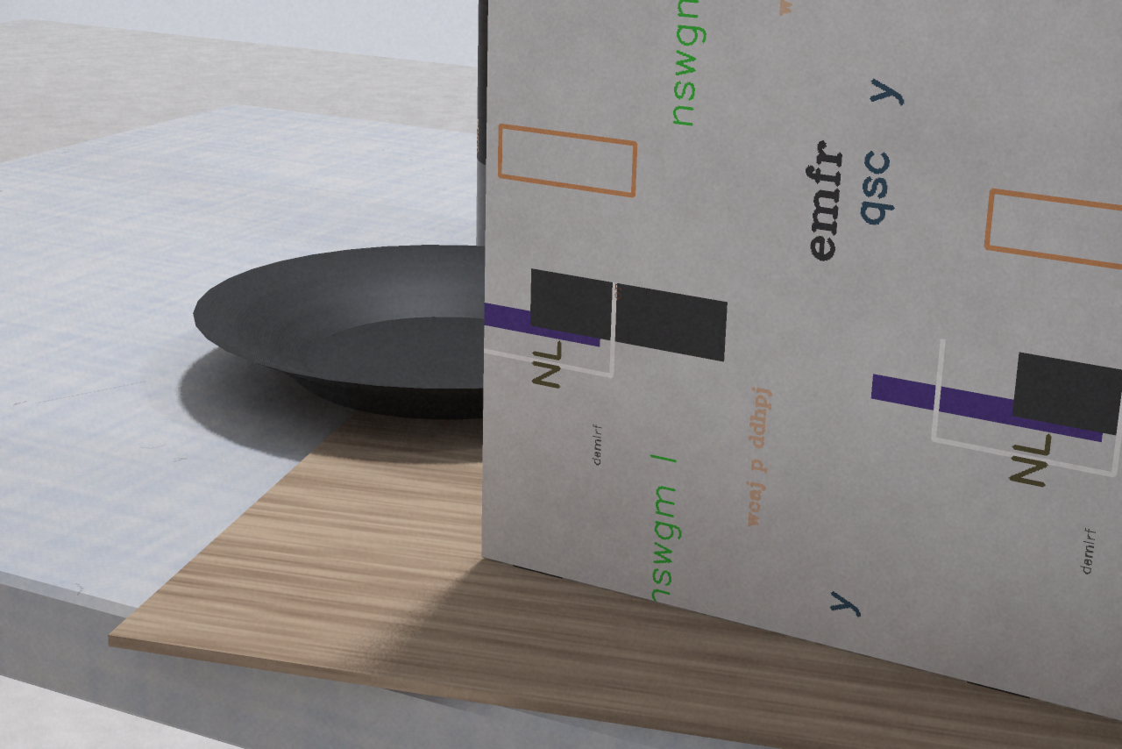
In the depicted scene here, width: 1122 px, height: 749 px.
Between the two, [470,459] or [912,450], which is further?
[470,459]

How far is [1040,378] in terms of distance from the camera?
1.156 feet

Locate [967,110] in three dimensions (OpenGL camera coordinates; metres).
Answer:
(0.076, 0.049, -0.345)

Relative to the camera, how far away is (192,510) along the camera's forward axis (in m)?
0.460

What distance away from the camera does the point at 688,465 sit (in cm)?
39.5

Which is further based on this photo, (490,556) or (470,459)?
(470,459)

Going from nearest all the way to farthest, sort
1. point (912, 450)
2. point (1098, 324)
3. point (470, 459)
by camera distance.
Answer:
1. point (1098, 324)
2. point (912, 450)
3. point (470, 459)

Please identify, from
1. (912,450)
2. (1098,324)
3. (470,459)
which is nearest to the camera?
(1098,324)

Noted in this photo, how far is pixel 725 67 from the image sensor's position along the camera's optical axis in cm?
36.6

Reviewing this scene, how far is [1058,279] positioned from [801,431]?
0.207 feet

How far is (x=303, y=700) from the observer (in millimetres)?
390

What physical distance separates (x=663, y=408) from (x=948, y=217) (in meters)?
0.076

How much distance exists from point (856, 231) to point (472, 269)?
26.7cm

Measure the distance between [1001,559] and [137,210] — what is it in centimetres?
47.8

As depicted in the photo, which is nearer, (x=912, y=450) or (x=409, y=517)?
(x=912, y=450)

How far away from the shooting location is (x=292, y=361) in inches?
21.33

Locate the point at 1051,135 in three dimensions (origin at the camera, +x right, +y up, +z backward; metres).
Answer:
(0.090, 0.044, -0.339)

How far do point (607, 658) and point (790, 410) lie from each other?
6.4 cm

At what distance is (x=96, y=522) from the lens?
1.481ft

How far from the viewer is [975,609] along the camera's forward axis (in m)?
0.372

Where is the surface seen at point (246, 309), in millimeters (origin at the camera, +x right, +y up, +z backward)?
(-96, 20, -565)

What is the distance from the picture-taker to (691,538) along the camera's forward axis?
0.400m

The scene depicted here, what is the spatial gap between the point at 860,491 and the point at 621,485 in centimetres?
5.6
